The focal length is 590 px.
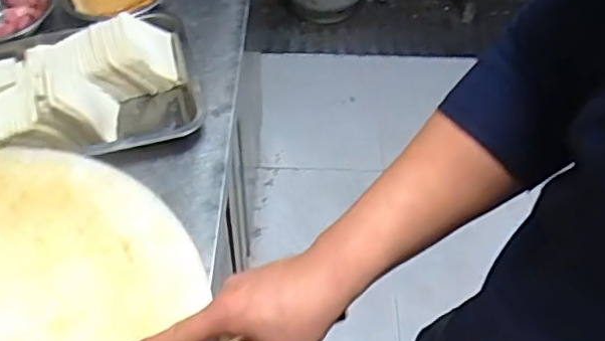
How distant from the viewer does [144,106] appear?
81.6cm

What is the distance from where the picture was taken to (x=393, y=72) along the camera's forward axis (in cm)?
204.2

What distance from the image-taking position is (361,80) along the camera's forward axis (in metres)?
2.03

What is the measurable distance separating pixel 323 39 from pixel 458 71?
48.5cm

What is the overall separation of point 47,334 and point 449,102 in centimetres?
39.9

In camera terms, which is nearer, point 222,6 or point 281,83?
point 222,6

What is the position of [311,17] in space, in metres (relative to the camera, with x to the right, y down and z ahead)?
(0.023, -0.544, 2.088)

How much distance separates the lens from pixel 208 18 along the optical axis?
931 mm

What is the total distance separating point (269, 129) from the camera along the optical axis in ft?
5.95

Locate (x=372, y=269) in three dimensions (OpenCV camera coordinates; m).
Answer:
(0.049, 0.072, 0.443)

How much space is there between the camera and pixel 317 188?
5.658ft

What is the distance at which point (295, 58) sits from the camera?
2055 millimetres

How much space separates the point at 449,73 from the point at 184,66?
1.34 m

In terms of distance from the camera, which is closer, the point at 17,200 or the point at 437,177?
the point at 437,177

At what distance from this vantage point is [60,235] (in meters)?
0.58

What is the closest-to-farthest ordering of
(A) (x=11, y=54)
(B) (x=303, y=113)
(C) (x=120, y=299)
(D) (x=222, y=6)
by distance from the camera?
(C) (x=120, y=299)
(A) (x=11, y=54)
(D) (x=222, y=6)
(B) (x=303, y=113)

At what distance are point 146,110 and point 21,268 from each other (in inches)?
12.83

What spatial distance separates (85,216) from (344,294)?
11.61 inches

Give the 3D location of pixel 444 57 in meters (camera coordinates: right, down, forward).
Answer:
(0.476, -0.387, 2.055)

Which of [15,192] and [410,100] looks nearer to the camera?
[15,192]

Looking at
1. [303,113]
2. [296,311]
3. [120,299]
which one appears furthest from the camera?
[303,113]

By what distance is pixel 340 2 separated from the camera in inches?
83.18

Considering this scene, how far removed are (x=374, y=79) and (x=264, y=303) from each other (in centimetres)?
166.3
